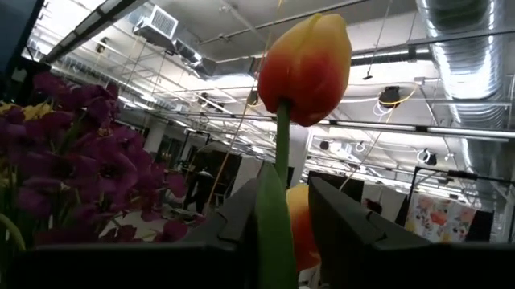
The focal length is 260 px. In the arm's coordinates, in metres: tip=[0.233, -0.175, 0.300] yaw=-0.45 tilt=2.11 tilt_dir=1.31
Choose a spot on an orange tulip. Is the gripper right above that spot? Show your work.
Orange tulip: at (306, 64)
Where the gripper would land: (286, 188)
Gap right in the image ≈ -0.007 m (measured in the arm's xy plane; from this camera angle, the point appears right of the landing spot)
Gap up in the image ≈ -0.021 m (measured in the arm's xy plane; from this camera angle, the point appears above the landing spot)
Image right, in the arm's axes = (cos(yaw), sin(yaw)) = (cos(-0.45), sin(-0.45)) = (0.900, -0.435)
Image up, in the arm's axes = (-sin(yaw), cos(yaw)) = (0.435, 0.900)
Move = gap right × image right + gap up × image up = -0.007 × (0.900, -0.435) + (-0.021) × (0.435, 0.900) = (-0.015, -0.016) m
New position = tip + move = (0.233, -0.175) + (-0.015, -0.016) = (0.218, -0.191) m
Distance to move = √((-0.015)² + (-0.016)²) = 0.022 m
Lined up (within 0.02 m)? 0.022 ≥ 0.02, so no
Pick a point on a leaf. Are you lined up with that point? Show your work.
Leaf: at (276, 267)
Where the gripper would land: (286, 188)
Gap right in the image ≈ 0.000 m
Gap up in the image ≈ -0.038 m
Image right, in the arm's axes = (cos(yaw), sin(yaw)) = (cos(-0.45), sin(-0.45)) = (0.900, -0.435)
Image up, in the arm's axes = (-sin(yaw), cos(yaw)) = (0.435, 0.900)
Move = gap right × image right + gap up × image up = 0.000 × (0.900, -0.435) + (-0.038) × (0.435, 0.900) = (-0.017, -0.034) m
New position = tip + move = (0.233, -0.175) + (-0.017, -0.034) = (0.216, -0.209) m
Distance to move = √((-0.017)² + (-0.034)²) = 0.038 m
Lined up (within 0.02 m)? 0.038 ≥ 0.02, so no
